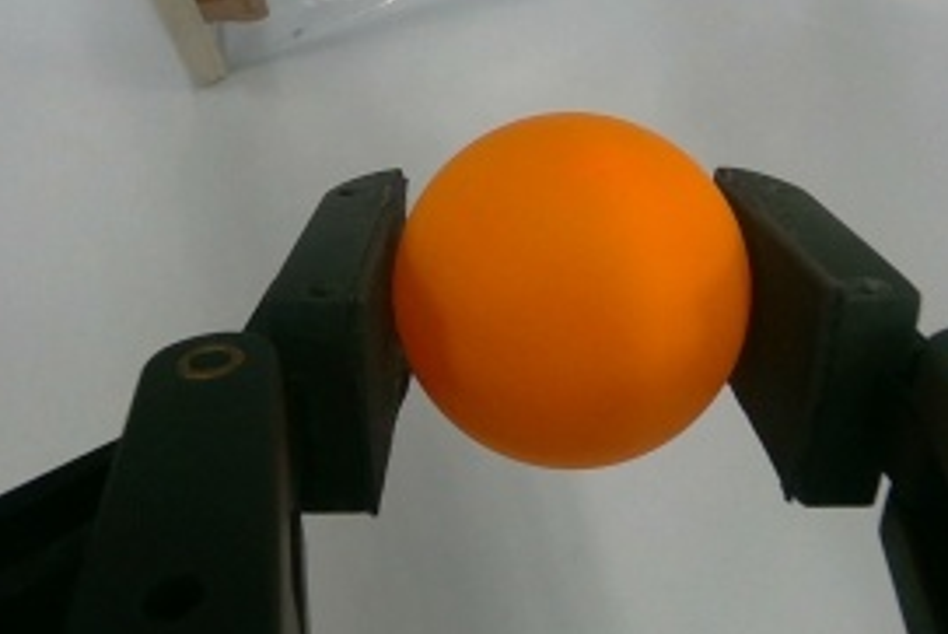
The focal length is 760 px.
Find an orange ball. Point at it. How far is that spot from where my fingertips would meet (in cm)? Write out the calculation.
Where the fingertips would meet: pixel (566, 292), depth ≈ 11.2 cm
Orange ball: pixel (571, 267), depth ≈ 8.3 cm
Ahead = object depth - fingertip depth = 8.3 - 11.2 = -2.9 cm
Right of the fingertips ≈ -0.2 cm
Down from the fingertips ≈ -0.4 cm
Distance = sqrt(ahead^2 + right^2 + down^2) = sqrt((-2.9)^2 + (-0.2)^2 + (-0.4)^2) = 2.9 cm
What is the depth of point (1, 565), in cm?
6.3
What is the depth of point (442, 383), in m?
0.089
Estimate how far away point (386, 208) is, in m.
0.099
